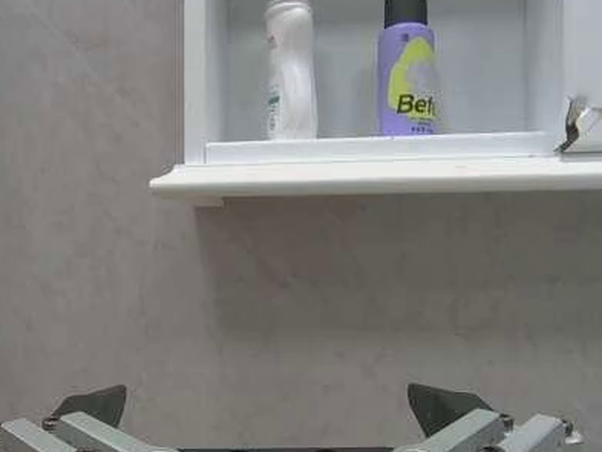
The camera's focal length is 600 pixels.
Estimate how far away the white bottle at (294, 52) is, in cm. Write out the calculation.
True size ≈ 3.6 cm
Edge pixels: (269, 53), (313, 52)
Apparent size = sqrt((313 - 269)^2 + (53 - 52)^2) = 44 px
Distance = focal length * true size / apparent size = 600 * 3.6 / 44 = 49.1 cm
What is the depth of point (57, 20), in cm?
60.3
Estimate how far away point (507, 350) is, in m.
0.52
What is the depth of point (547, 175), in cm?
40.8
